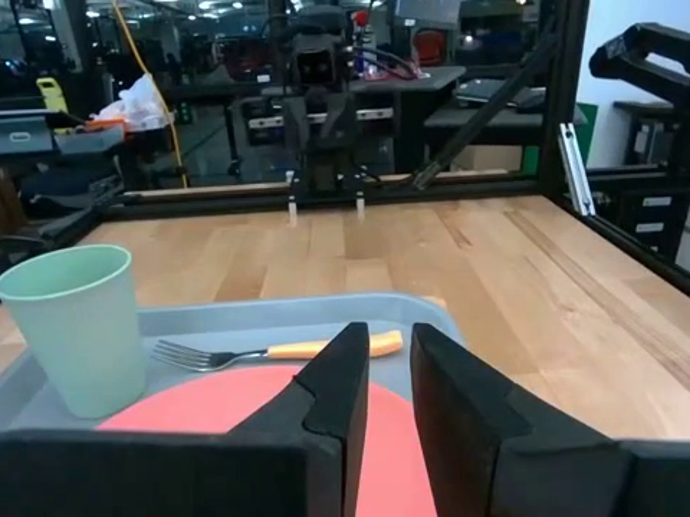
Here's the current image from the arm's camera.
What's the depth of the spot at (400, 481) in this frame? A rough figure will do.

~26cm

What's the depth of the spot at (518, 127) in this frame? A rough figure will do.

~84cm

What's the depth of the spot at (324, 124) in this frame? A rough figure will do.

~56cm

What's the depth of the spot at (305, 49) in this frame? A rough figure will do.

~54cm

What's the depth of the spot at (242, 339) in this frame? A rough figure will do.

~42cm

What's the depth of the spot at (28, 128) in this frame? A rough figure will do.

~202cm

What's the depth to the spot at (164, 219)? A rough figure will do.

~76cm

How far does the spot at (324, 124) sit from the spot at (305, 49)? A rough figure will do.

~9cm

